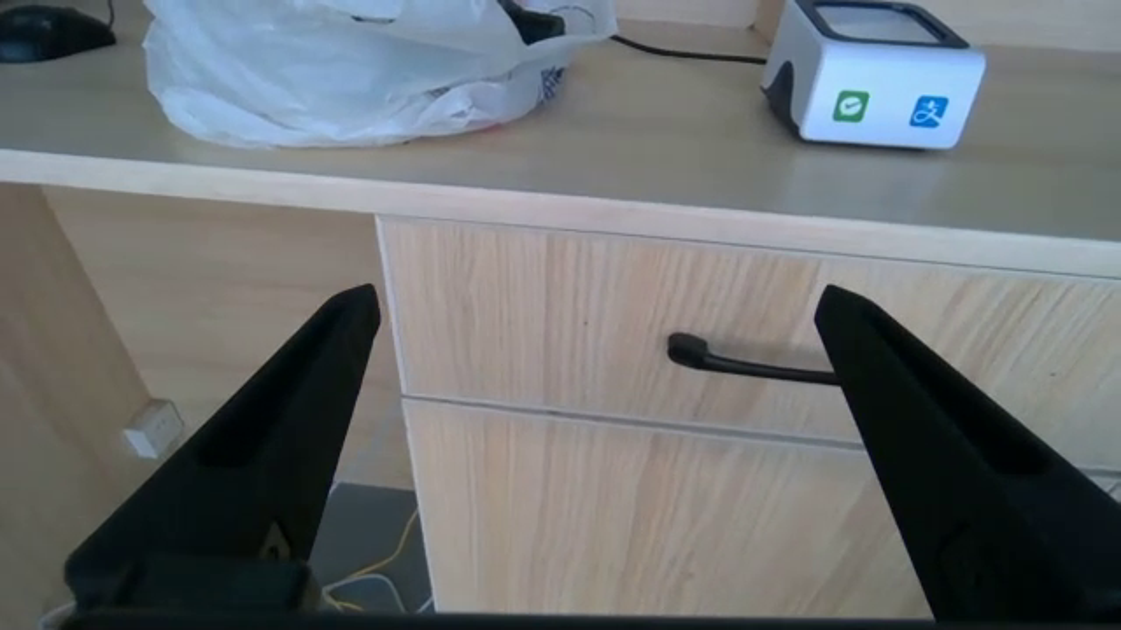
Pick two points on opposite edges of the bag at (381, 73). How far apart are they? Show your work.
Physical size ~ 23.9 cm
Edge pixels: (148, 73), (563, 73)
Size in the image = 563 - 148 = 415 px
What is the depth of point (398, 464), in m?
1.132
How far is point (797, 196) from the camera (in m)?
0.285
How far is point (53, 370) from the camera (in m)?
0.910
